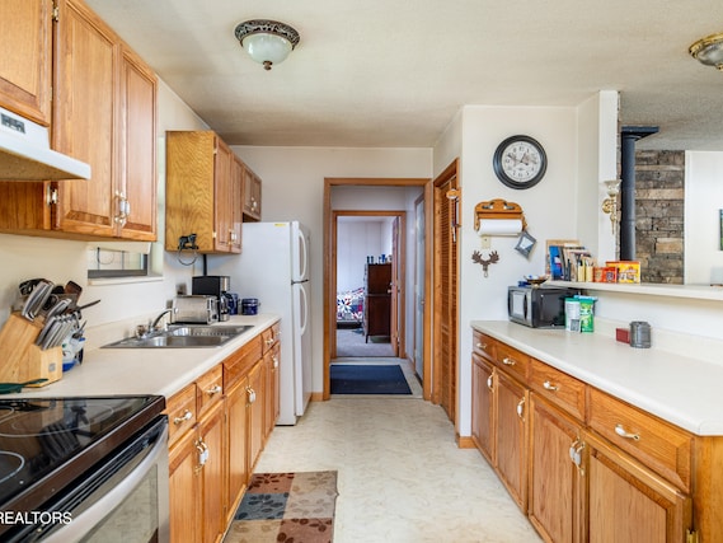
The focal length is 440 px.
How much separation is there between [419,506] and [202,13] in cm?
264

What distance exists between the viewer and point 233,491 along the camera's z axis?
2108 mm

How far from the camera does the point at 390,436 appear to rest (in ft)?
10.8

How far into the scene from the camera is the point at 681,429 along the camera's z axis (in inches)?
44.7

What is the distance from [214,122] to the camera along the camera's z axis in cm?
348

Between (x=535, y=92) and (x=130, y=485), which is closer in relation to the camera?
(x=130, y=485)

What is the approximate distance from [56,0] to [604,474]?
7.42ft

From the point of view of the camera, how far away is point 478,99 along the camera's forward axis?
2.98 metres

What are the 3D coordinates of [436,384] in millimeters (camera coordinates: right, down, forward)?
(702, 1059, 4100)

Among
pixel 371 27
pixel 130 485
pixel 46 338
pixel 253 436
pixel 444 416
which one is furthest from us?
pixel 444 416

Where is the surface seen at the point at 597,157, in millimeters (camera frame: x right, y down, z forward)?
(1525, -738, 2817)

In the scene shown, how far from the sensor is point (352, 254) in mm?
9306

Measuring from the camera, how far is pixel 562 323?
8.77 ft

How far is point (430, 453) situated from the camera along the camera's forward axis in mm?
3016

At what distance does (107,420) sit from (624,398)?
1.45 metres

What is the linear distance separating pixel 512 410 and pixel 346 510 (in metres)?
1.02

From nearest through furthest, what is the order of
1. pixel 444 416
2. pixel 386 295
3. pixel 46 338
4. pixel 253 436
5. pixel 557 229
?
pixel 46 338, pixel 253 436, pixel 557 229, pixel 444 416, pixel 386 295

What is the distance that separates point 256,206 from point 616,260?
2.84m

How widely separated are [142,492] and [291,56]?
83.0 inches

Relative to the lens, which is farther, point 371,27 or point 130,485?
point 371,27

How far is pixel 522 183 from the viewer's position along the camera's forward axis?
10.1ft

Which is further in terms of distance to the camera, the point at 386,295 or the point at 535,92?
the point at 386,295

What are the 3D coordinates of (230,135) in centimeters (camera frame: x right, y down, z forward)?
(-114, -118, 382)
